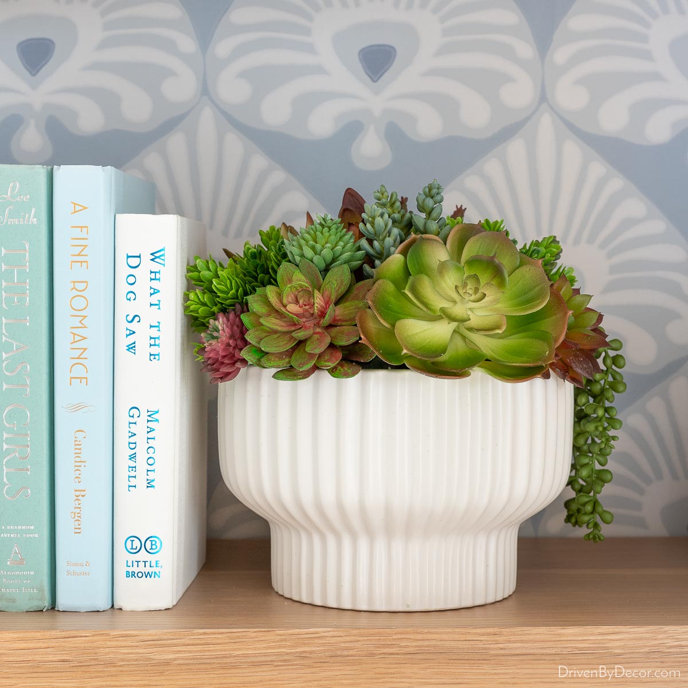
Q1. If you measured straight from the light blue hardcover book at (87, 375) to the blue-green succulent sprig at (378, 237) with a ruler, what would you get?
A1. 7.0 inches

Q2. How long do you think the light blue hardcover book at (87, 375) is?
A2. 9.7 inches

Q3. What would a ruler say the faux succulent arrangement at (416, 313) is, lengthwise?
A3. 9.2 inches

